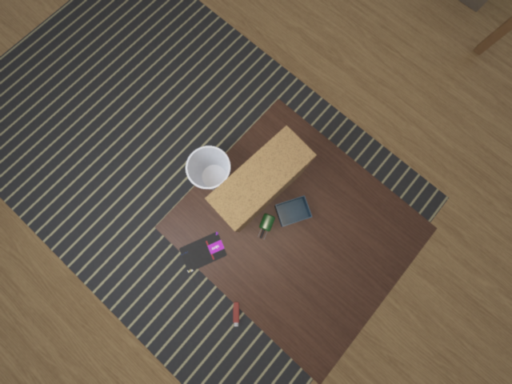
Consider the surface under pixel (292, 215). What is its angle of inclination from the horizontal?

~0°

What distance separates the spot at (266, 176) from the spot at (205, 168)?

~7.3 in

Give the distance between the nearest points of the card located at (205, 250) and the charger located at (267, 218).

~2.9 in

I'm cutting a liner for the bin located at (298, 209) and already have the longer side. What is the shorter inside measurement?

~1.7 in

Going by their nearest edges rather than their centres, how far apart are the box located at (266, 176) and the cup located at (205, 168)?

~0.5 in

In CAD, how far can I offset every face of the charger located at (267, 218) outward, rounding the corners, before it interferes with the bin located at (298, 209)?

~0.3 in

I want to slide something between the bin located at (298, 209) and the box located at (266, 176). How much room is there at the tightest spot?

~0.4 in

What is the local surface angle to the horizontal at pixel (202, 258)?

~0°

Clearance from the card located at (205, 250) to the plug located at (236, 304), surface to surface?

~3.5 in

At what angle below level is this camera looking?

~80°

